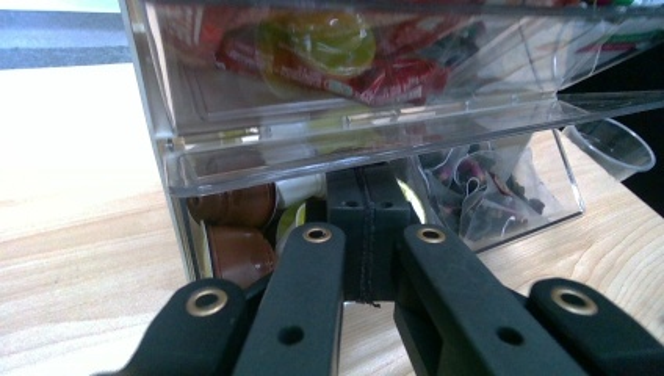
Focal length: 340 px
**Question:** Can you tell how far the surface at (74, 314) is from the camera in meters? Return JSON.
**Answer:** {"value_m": 0.206}

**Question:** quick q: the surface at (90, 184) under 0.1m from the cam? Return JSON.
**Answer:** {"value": false}

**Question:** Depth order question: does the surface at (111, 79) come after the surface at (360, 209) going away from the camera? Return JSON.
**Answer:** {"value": true}

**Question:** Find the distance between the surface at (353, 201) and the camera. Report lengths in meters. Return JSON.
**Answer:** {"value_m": 0.094}

